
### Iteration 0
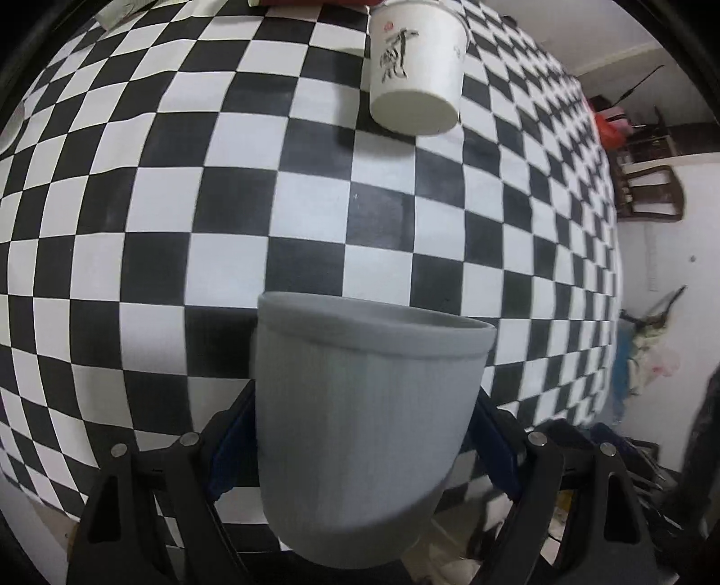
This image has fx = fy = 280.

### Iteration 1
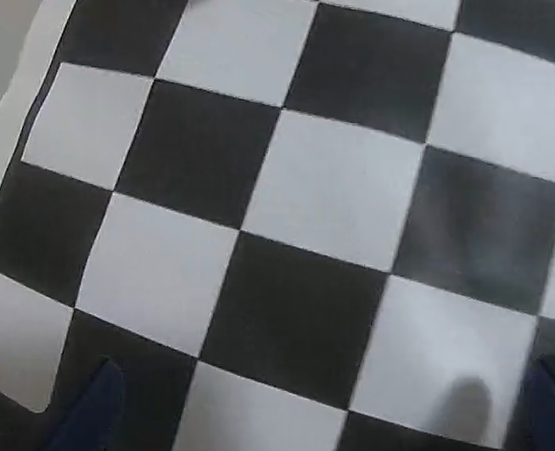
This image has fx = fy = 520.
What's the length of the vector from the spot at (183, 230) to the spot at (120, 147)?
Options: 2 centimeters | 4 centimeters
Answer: 4 centimeters
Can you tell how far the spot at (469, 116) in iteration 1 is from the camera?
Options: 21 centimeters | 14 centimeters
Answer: 14 centimeters
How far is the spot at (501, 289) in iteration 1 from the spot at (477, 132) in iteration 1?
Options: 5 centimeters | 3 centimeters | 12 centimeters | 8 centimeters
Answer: 5 centimeters
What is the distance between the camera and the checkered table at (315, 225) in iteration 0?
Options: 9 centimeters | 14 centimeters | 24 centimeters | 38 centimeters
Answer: 14 centimeters
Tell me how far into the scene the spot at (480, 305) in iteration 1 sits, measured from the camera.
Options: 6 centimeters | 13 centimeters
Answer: 13 centimeters
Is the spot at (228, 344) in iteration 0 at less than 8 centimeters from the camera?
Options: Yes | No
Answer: No
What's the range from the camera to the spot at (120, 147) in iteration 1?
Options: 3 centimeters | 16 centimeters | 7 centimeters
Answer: 16 centimeters
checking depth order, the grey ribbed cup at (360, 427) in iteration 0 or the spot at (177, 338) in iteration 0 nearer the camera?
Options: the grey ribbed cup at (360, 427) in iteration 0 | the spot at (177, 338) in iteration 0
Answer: the grey ribbed cup at (360, 427) in iteration 0
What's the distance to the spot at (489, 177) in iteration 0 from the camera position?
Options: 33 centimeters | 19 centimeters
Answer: 19 centimeters
